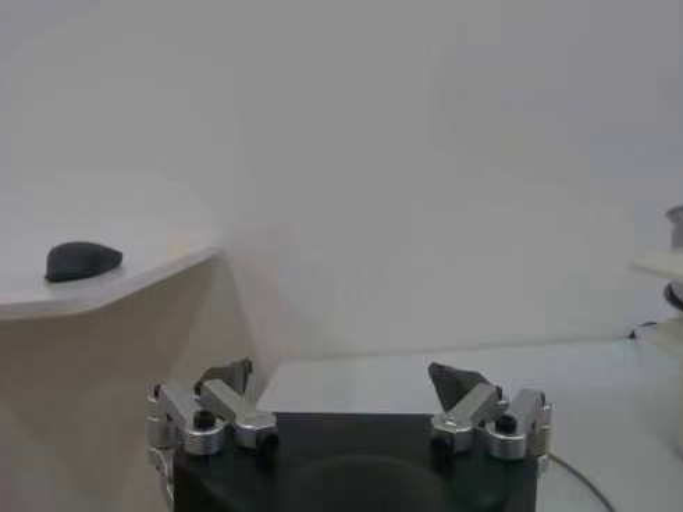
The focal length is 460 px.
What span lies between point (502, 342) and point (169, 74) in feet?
2.144

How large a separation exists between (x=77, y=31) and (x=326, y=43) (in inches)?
14.76

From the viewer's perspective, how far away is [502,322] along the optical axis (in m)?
0.718

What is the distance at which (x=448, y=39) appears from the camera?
0.640 meters

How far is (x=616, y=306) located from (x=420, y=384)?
0.334 meters

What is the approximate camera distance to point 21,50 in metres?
0.675

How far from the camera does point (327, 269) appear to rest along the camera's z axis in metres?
0.721

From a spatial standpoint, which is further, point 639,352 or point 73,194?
point 73,194

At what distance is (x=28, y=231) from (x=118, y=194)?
0.584 feet

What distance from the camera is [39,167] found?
714mm

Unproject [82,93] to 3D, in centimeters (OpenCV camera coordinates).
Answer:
(-39.8, -24.9, 68.5)

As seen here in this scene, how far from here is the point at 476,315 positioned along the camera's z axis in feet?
2.358

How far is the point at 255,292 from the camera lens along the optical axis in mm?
737

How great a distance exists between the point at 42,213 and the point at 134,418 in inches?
15.25

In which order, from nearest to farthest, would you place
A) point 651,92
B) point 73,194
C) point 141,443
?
point 651,92
point 73,194
point 141,443

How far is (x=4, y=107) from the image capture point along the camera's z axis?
2.282ft

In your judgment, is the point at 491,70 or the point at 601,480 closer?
the point at 601,480

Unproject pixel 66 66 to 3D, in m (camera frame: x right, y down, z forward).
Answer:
(-0.419, -0.289, 0.677)

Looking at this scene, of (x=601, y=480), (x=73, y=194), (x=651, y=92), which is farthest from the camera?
(x=73, y=194)

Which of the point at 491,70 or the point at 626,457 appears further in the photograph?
the point at 491,70

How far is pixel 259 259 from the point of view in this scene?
0.725m

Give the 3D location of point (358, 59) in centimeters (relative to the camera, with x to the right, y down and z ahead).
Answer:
(2.3, -28.0, 65.2)

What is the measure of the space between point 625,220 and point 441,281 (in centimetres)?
27.7
